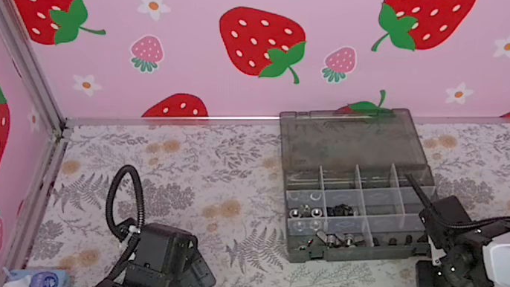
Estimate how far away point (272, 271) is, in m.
0.996
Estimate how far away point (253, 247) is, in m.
1.025
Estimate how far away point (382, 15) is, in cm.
106.7
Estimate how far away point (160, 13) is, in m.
1.066
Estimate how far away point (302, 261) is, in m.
1.002
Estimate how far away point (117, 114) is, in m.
1.264
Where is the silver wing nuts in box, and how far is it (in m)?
(333, 242), 1.020 m
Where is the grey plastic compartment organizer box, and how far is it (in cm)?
(354, 181), 112.3 cm
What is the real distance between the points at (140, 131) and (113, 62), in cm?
16.3
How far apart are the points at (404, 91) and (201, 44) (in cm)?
45.8
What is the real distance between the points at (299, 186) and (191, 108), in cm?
33.8
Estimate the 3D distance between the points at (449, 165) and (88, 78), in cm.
80.2
